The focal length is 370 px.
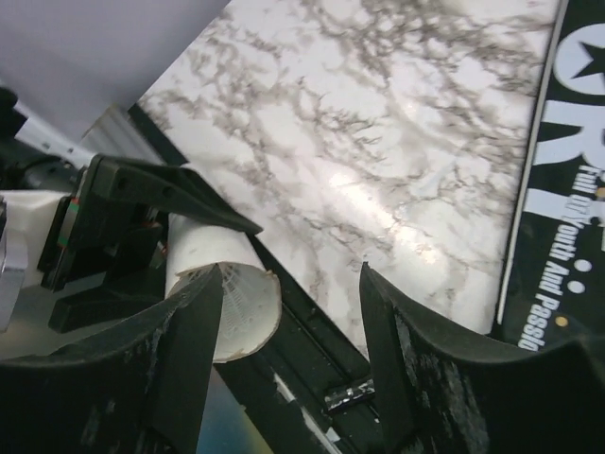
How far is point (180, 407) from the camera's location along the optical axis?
0.098 m

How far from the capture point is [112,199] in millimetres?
211

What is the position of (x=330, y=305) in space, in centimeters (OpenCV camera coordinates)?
(3.2, 9.6, 46.8)

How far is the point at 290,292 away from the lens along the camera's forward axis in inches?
19.41

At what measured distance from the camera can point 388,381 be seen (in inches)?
3.94

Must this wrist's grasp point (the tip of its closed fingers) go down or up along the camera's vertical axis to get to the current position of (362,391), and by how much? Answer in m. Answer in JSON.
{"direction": "down", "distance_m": 0.159}

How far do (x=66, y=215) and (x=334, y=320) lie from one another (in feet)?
1.067

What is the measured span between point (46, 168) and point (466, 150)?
0.438 m

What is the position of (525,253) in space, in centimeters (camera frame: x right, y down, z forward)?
(23.2, 2.5, 38.8)

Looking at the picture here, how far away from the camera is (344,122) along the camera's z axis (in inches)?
20.92

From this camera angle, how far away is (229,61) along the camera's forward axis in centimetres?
63.9

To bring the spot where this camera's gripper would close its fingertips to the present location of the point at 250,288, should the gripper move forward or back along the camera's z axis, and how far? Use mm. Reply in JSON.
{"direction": "forward", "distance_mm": 81}

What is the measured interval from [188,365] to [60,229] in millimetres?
165

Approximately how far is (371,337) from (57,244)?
0.198 m

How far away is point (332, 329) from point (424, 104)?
12.66 inches

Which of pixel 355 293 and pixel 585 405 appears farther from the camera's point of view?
pixel 355 293

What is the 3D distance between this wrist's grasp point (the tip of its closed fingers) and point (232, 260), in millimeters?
70

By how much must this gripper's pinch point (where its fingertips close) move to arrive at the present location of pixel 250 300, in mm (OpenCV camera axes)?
(-28, 25, 83)

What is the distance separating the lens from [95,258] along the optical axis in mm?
260

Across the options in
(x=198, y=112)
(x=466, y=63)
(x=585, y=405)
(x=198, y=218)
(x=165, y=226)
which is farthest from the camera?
(x=198, y=112)

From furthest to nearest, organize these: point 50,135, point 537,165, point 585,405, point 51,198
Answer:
point 50,135, point 537,165, point 51,198, point 585,405

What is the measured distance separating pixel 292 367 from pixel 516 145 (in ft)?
1.267

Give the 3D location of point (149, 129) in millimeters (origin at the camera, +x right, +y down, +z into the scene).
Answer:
(-277, -178, 659)

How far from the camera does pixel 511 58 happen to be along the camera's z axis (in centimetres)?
47.6

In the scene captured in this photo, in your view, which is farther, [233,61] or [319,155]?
[233,61]

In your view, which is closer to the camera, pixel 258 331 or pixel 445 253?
pixel 258 331

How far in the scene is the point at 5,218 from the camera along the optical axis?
172mm
